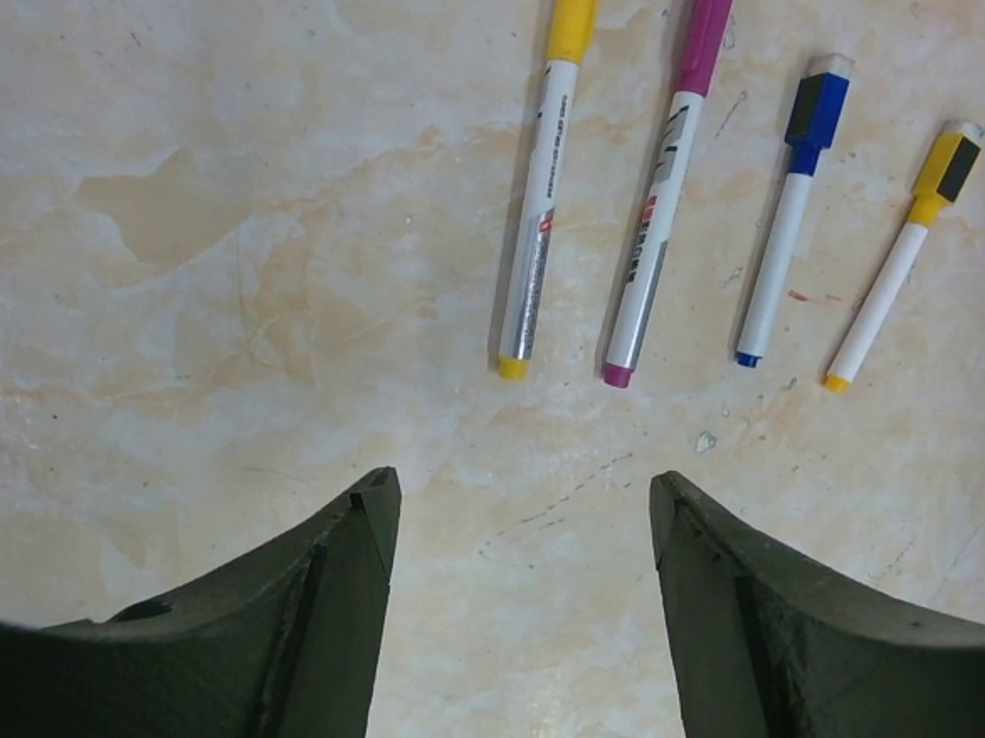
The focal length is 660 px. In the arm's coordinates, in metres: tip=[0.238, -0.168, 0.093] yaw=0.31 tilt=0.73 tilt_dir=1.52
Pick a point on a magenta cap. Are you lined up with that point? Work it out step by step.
Magenta cap: at (706, 37)
Where the gripper would land if lowered vertically: (458, 416)
Offset right in the image ≈ 0.080 m
Offset up in the image ≈ 0.120 m
Image right, in the arm's axes = (cos(yaw), sin(yaw)) = (cos(0.31), sin(0.31)) = (0.952, 0.305)
Image up, in the arm's axes = (-sin(yaw), cos(yaw)) = (-0.305, 0.952)
Move = offset right × image right + offset up × image up = 0.080 × (0.952, 0.305) + 0.120 × (-0.305, 0.952) = (0.040, 0.139) m
Goal = tip + move = (0.238, -0.168) + (0.040, 0.139) = (0.278, -0.029) m
Distance to move = √(0.040² + 0.139²) = 0.145 m
Lined up (within 0.02 m)? 0.145 ≥ 0.02, so no
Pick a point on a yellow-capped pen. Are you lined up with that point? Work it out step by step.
Yellow-capped pen: at (948, 163)
Where the gripper would land if lowered vertically: (458, 416)
Offset right in the image ≈ 0.187 m
Offset up in the image ≈ 0.087 m
Image right, in the arm's axes = (cos(yaw), sin(yaw)) = (cos(0.31), sin(0.31)) = (0.952, 0.305)
Image up, in the arm's axes = (-sin(yaw), cos(yaw)) = (-0.305, 0.952)
Move = offset right × image right + offset up × image up = 0.187 × (0.952, 0.305) + 0.087 × (-0.305, 0.952) = (0.151, 0.140) m
Goal = tip + move = (0.238, -0.168) + (0.151, 0.140) = (0.389, -0.028) m
Distance to move = √(0.151² + 0.140²) = 0.206 m
Lined up (within 0.02 m)? 0.206 ≥ 0.02, so no
